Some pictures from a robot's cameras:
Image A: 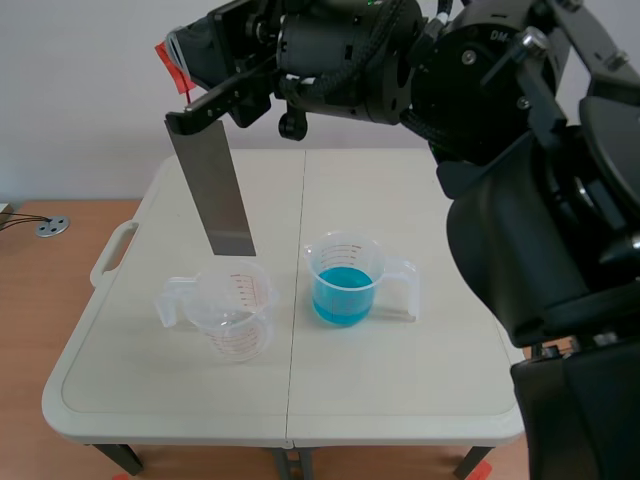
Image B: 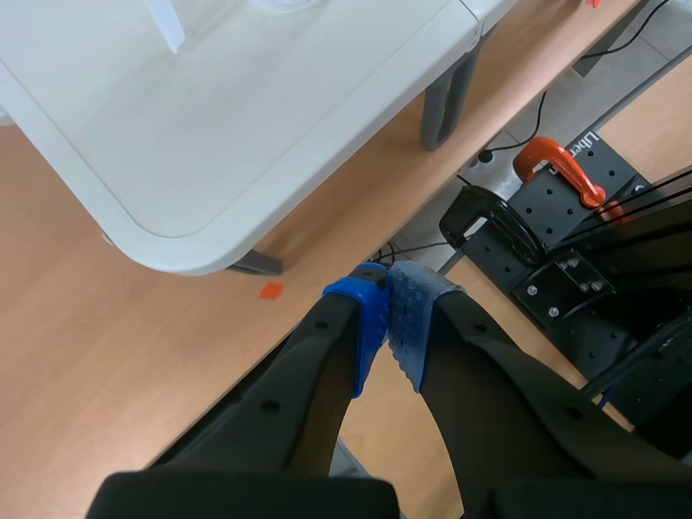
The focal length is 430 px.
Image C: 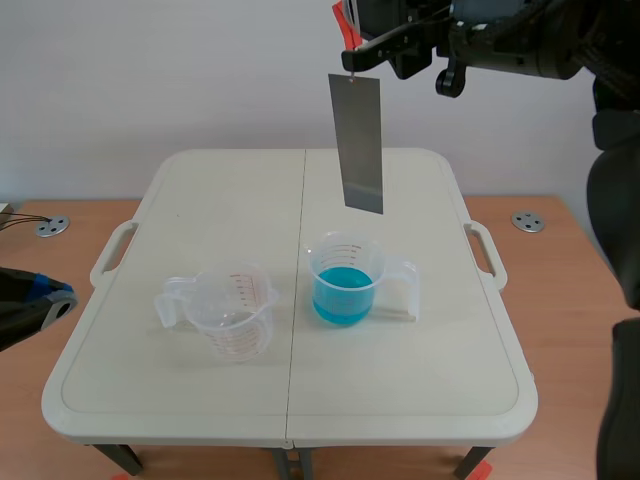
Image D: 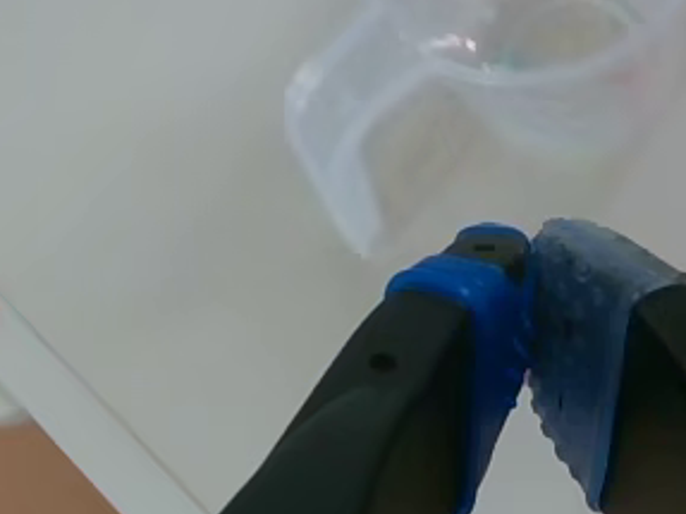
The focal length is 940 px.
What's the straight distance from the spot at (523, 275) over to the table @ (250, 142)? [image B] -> ~315 mm
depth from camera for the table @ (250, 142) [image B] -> ~280 mm
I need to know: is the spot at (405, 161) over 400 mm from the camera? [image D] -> no
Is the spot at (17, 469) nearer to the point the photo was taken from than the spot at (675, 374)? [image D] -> no
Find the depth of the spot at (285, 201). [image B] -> ~278 mm
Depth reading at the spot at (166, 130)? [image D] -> ~362 mm
